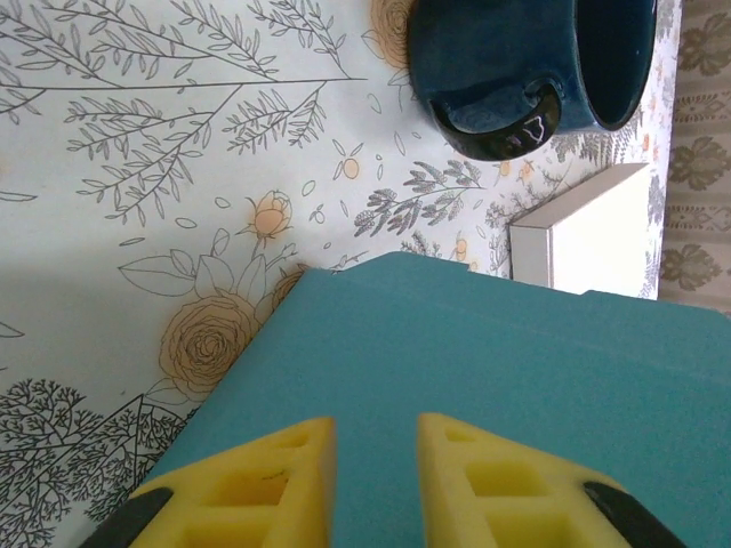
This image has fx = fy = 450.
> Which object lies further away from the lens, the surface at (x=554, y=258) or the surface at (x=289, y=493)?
The surface at (x=554, y=258).
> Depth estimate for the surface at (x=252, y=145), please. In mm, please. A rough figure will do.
Approximately 171 mm.
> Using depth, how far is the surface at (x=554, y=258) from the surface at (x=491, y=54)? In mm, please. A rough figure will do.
Approximately 153 mm.
